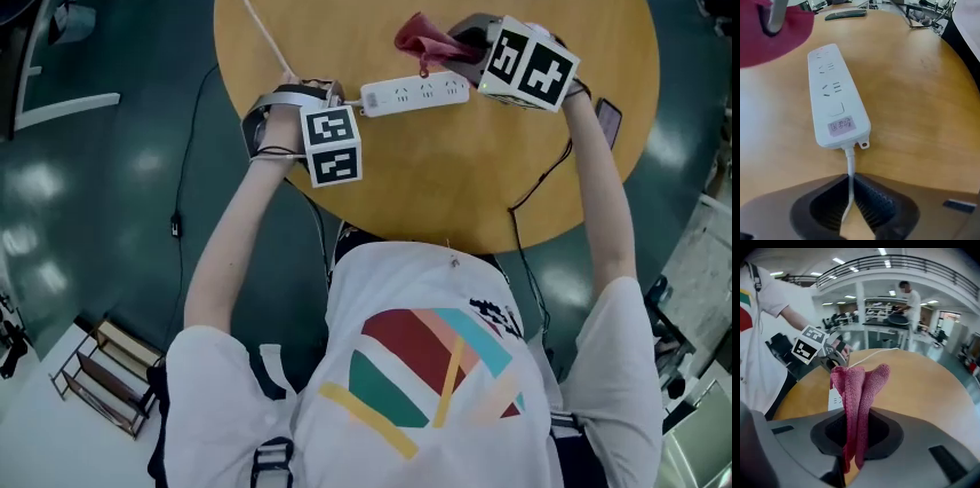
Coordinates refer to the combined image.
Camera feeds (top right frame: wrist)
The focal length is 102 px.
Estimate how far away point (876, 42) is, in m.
0.179
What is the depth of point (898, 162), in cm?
9.9
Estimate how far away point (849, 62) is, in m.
0.165
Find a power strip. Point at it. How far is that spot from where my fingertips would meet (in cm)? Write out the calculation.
Where the fingertips would meet: pixel (858, 170), depth ≈ 11.0 cm
Power strip: pixel (832, 99), depth ≈ 10.4 cm
Forward = object depth − fingertip depth = 10.4 − 11.0 = -0.6 cm
Right of the fingertips ≈ -2.8 cm
Down from the fingertips ≈ -7.8 cm
Total distance = √(forward² + right² + down²) = √((-0.6)² + (-2.8)² + (-7.8)²) = 8.3 cm
